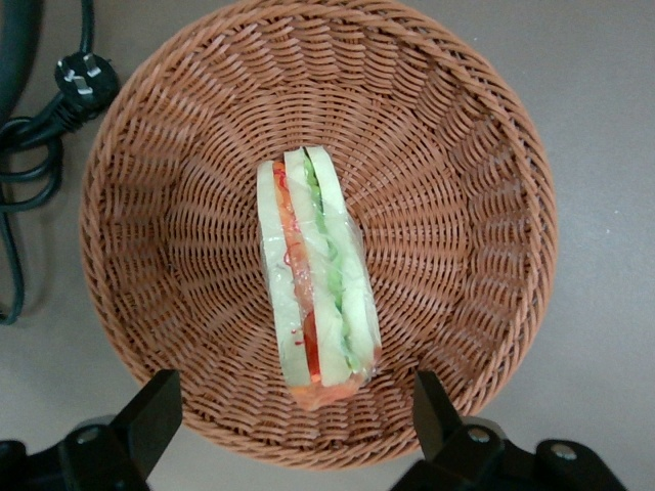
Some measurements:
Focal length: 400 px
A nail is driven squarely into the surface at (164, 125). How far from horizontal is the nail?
30°
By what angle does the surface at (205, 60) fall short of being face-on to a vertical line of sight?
61°
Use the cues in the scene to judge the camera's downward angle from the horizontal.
80°
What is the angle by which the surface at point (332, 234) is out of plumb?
44°
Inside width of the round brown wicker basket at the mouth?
27.4 cm
